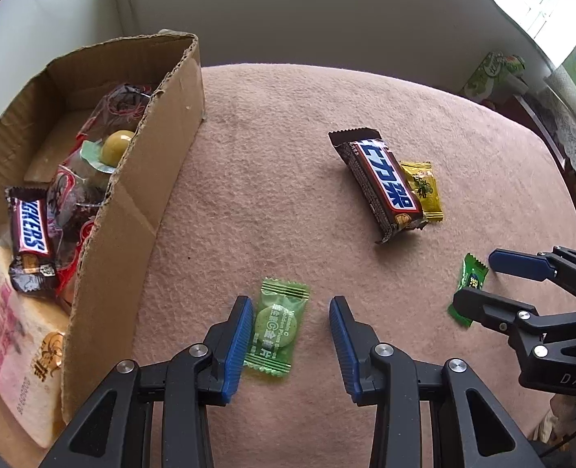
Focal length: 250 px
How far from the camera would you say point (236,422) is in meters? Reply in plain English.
Depth: 0.101 metres.

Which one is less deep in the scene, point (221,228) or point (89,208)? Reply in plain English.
That's point (89,208).

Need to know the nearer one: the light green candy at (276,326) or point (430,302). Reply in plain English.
The light green candy at (276,326) is nearer the lens.

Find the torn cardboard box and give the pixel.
(133,212)

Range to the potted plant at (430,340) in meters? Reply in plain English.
I can't find the potted plant in this picture.

